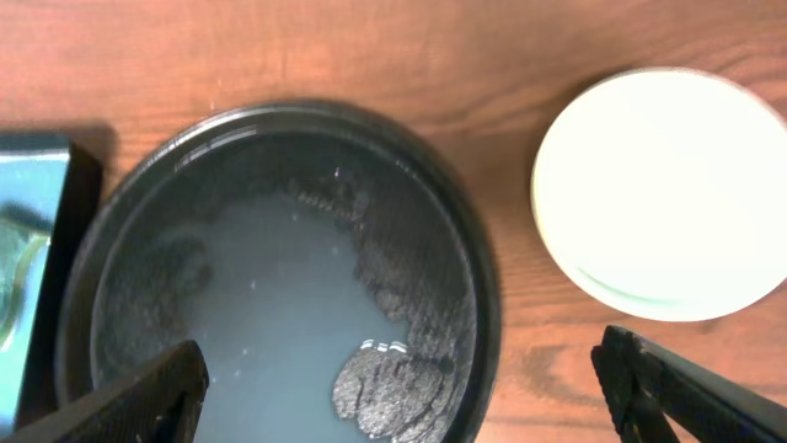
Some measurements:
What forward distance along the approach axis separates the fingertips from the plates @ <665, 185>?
About 22.8 cm.
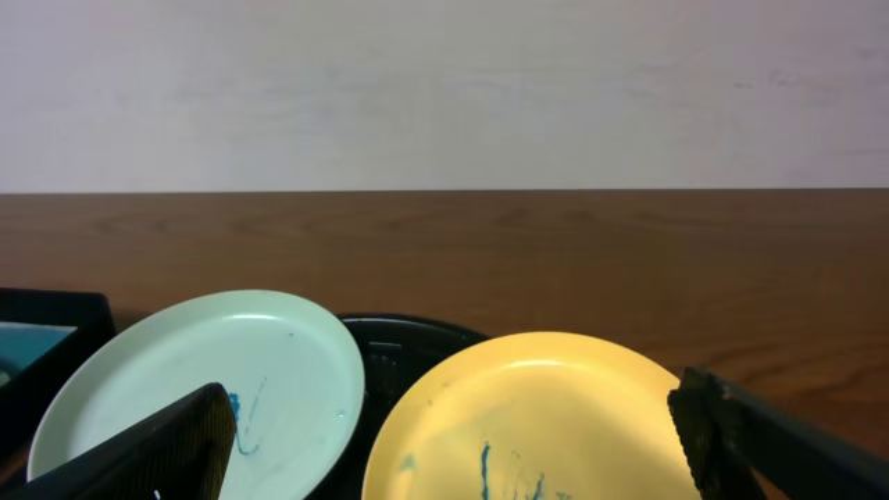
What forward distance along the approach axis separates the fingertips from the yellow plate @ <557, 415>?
About 12.8 cm.
